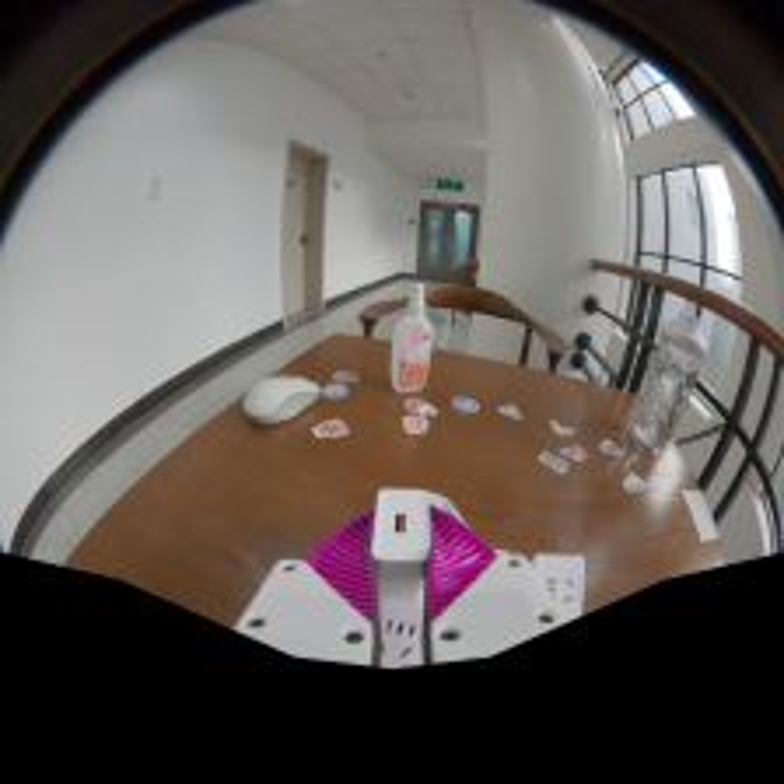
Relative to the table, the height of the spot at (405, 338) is 8.2 cm.
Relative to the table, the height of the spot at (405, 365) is 4.5 cm.
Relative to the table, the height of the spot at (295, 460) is 0.0 cm.
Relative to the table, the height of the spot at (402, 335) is 8.5 cm.
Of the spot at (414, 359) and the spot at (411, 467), the spot at (414, 359) is higher.
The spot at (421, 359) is 5.3 cm above the table.
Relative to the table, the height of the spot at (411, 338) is 8.3 cm.
